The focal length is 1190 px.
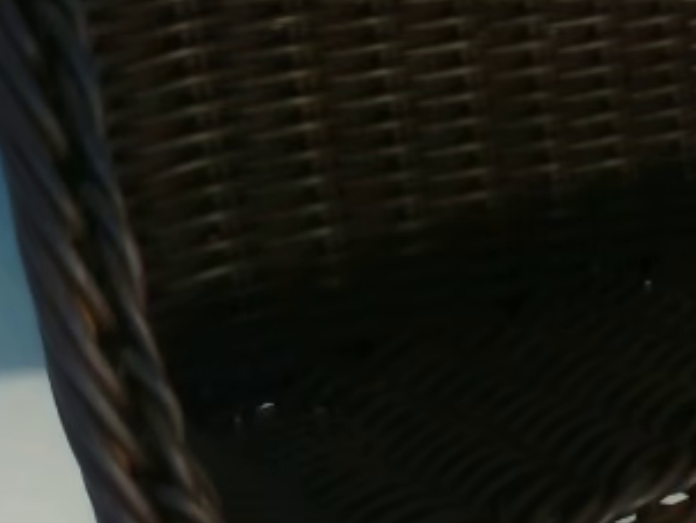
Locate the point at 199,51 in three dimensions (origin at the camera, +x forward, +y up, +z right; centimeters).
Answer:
(13.6, 2.4, -1.7)

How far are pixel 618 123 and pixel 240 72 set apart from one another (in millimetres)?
53

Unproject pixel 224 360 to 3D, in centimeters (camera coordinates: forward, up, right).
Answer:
(14.3, -1.2, -1.5)

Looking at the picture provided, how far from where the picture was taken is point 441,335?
5.98 inches

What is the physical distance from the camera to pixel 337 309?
14.8 cm

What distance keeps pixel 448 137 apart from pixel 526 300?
24 mm

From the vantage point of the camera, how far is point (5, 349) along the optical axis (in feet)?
0.444

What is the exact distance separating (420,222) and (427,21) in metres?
0.025

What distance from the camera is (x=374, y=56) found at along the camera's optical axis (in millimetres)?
146

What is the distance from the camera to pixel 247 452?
13.6cm

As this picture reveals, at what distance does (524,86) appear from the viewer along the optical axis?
15.5cm

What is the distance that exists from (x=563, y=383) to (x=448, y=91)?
40 mm

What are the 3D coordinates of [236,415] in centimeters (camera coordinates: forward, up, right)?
(14.4, -1.9, -1.3)

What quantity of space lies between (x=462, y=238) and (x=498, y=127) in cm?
1.5

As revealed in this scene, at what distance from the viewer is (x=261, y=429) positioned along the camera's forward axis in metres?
0.141

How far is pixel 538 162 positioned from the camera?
0.157 m

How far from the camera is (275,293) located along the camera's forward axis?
0.144 meters

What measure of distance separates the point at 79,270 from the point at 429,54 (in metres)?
0.065
